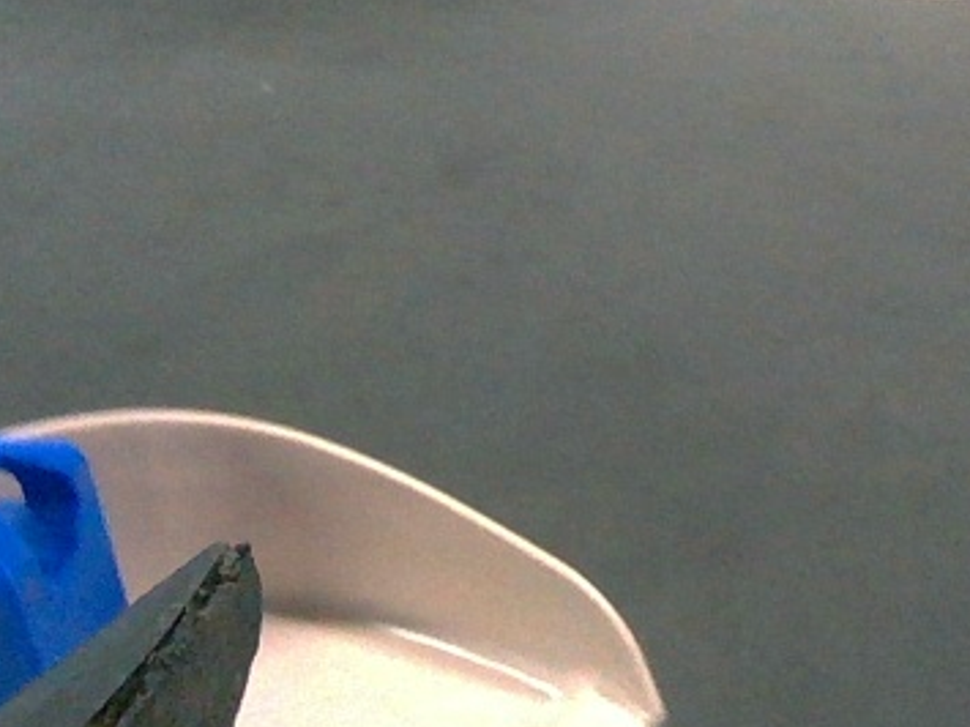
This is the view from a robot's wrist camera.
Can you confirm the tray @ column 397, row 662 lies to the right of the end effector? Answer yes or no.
no
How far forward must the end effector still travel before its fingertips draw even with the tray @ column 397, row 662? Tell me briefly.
The tray @ column 397, row 662: 11.1 centimetres.
